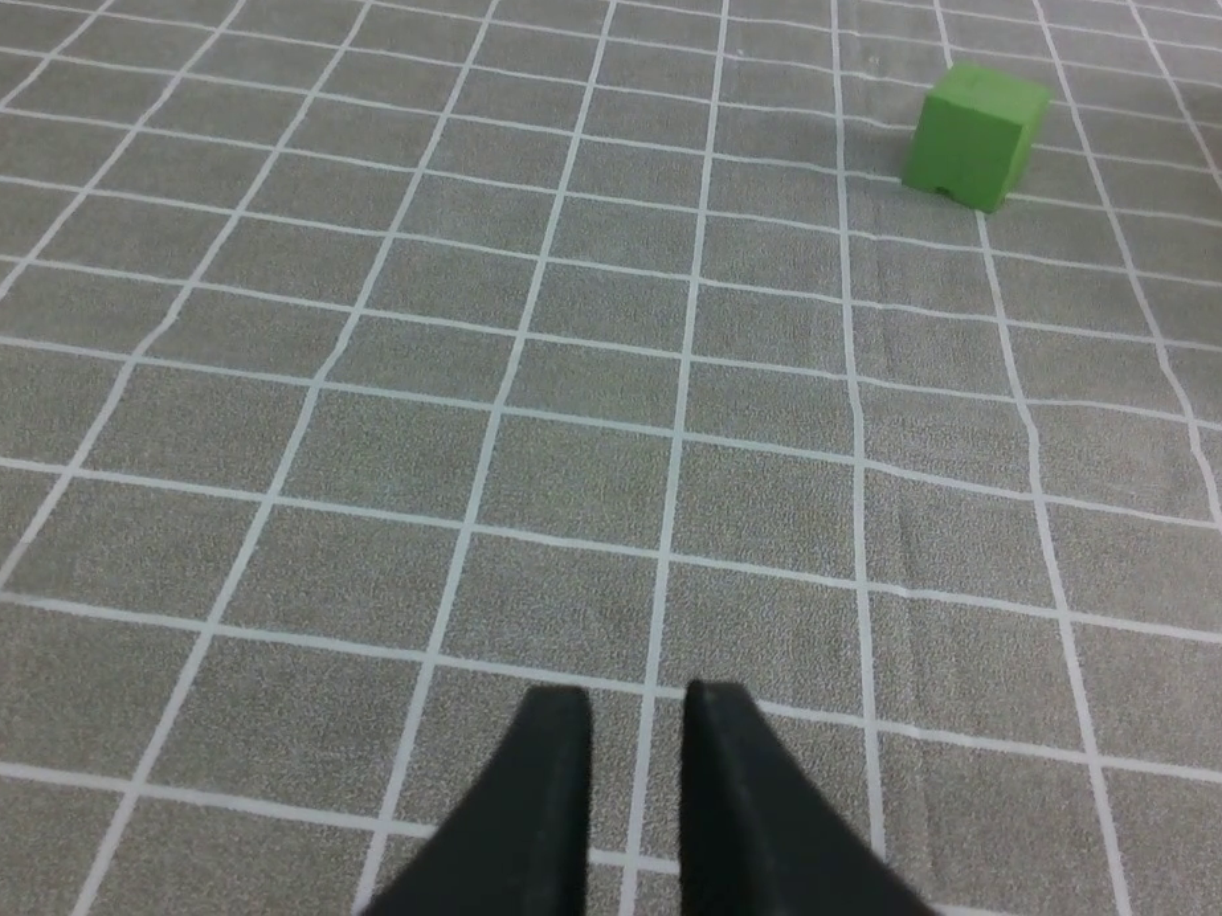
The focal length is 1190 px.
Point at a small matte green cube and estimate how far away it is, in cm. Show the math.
Location: (976, 135)
Opposite edges: (951, 199), (996, 70)
Apparent size = sqrt((996 - 951)**2 + (199 - 70)**2) = 137 px
Physical size ~ 5.0 cm
Depth = focal length * physical size / apparent size = 1190 * 5.0 / 137 = 43.4 cm
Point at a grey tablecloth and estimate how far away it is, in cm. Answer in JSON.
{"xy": [482, 359], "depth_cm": 33.4}
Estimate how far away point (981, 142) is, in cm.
40.9
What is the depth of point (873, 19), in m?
0.54
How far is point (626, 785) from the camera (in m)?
0.24
